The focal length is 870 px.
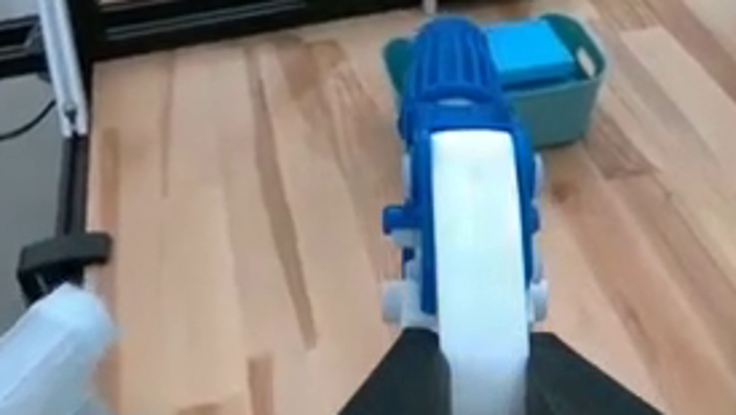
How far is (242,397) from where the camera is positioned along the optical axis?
19.69 inches

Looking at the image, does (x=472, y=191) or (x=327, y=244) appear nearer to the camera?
(x=472, y=191)

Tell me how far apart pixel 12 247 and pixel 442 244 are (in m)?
1.990

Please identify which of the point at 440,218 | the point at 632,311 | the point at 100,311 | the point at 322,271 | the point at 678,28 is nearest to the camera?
the point at 440,218

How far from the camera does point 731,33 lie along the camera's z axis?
0.748 m

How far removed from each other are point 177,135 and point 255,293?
195 millimetres

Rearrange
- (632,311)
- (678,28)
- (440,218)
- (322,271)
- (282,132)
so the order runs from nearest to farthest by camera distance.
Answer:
(440,218) → (632,311) → (322,271) → (282,132) → (678,28)

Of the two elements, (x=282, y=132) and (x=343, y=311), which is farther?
(x=282, y=132)

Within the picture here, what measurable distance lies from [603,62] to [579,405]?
1.889 feet

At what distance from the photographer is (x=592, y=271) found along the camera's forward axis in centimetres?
55.0

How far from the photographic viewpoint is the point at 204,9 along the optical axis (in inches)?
32.78

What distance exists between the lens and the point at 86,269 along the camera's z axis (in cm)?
59.2

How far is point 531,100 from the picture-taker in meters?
0.604

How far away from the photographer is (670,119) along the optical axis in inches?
26.10

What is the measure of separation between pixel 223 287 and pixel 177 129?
0.186m

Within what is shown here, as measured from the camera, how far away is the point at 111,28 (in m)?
0.823

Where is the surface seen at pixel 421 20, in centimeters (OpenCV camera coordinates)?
(5.0, -17.3, 80.6)

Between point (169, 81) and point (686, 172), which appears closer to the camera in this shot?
point (686, 172)

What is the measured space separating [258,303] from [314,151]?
157 mm

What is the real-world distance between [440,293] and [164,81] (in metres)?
0.695

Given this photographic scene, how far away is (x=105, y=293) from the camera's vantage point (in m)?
0.574

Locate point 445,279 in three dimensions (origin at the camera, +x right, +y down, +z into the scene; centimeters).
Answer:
(0.9, 0.9, 10.3)

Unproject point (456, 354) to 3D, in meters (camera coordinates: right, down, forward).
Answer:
(0.010, 0.017, 0.099)
